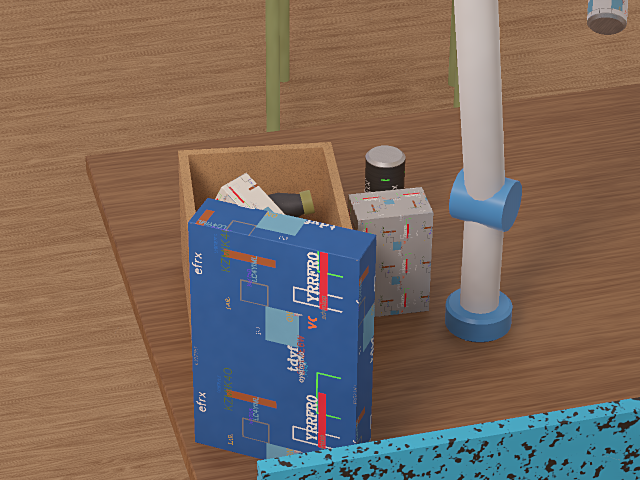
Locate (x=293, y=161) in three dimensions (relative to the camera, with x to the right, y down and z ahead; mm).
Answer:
(-35, -102, 2704)

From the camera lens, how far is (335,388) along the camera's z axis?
2334mm

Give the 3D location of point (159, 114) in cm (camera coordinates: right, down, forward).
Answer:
(-34.7, -27.1, 448.0)

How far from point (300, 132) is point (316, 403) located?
0.786 metres

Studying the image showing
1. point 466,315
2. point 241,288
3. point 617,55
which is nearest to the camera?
point 241,288

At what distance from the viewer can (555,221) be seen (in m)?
2.867

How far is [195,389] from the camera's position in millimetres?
2414

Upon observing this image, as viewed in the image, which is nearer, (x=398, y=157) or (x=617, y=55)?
(x=398, y=157)

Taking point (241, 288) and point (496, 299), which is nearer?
point (241, 288)

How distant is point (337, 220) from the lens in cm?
258.5

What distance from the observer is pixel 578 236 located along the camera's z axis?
9.303 feet

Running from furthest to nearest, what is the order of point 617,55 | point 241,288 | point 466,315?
point 617,55 → point 466,315 → point 241,288

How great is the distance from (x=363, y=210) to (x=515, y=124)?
1.819ft

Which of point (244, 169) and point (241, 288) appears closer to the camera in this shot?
point (241, 288)

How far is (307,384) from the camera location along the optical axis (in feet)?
7.697

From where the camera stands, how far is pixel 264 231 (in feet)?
7.449

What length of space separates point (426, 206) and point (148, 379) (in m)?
1.207

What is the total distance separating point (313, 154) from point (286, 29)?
1865mm

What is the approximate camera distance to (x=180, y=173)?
265.2cm

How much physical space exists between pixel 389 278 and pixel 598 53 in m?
2.205

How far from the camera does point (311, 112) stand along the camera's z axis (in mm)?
4493

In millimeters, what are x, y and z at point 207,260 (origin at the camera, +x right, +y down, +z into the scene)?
(-125, 23, 2305)

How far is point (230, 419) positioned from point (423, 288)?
372mm
